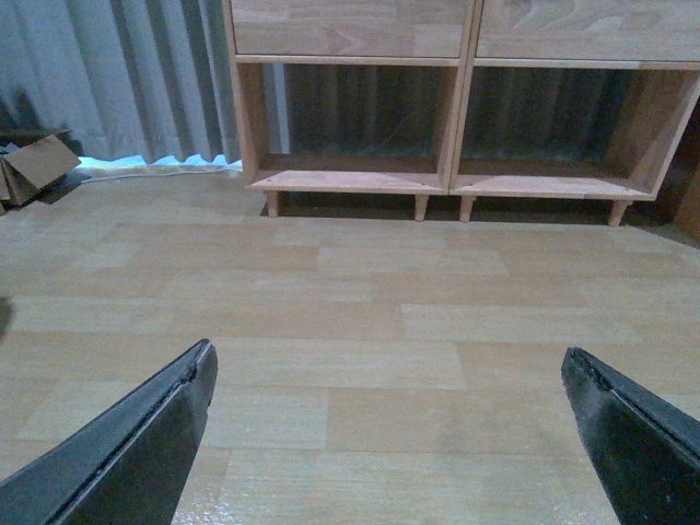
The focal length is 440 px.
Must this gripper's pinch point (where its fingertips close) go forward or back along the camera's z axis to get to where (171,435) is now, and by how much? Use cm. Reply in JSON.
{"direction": "back", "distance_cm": 2.1}

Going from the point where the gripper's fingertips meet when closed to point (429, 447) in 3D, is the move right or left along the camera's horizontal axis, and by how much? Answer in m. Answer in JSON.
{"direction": "right", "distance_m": 0.114}

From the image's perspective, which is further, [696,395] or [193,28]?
[193,28]

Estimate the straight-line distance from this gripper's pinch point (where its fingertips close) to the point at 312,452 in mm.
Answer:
617

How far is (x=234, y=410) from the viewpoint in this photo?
0.719 metres

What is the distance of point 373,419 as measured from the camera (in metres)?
0.713

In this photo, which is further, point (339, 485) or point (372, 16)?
point (372, 16)

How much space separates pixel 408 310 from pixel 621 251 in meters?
0.677

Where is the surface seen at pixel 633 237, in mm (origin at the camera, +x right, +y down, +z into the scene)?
(830, -89, 1264)

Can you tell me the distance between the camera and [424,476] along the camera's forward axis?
24.81 inches

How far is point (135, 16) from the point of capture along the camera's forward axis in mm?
1465

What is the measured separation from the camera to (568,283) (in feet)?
3.435

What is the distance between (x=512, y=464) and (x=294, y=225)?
0.865 m

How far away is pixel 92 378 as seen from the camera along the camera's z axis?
77.0 cm

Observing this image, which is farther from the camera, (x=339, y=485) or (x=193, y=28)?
(x=193, y=28)

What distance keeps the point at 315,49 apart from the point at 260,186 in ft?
1.385

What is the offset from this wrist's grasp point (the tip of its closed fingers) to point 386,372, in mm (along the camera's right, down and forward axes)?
(59, 169, 699)

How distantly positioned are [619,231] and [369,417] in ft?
3.390

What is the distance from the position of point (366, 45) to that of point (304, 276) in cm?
59.0

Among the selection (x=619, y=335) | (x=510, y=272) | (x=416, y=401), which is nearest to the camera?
(x=416, y=401)

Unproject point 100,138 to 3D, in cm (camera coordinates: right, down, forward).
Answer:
(-98.3, -51.3, 170.4)

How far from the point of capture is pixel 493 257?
1.148 metres

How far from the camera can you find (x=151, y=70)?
1.561 m

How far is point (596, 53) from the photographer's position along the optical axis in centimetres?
106.4

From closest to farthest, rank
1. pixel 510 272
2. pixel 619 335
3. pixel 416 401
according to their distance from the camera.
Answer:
1. pixel 416 401
2. pixel 619 335
3. pixel 510 272

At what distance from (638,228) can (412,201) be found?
69.2 cm

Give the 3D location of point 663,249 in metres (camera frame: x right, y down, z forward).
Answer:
(0.872, -0.052, 1.202)
